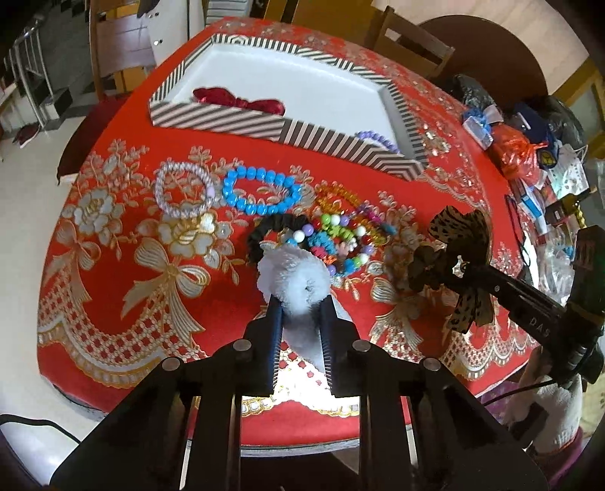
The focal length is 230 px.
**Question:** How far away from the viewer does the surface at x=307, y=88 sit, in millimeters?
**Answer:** 288 mm

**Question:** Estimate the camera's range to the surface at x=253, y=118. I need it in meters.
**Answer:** 0.199 m

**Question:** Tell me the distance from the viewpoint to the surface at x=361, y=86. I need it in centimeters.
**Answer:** 34.2 cm

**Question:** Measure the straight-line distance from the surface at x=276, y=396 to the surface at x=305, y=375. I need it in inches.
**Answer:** 1.1 in

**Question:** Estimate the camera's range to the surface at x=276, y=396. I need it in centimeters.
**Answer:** 15.1 cm

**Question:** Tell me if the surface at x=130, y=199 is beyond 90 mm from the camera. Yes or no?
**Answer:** yes

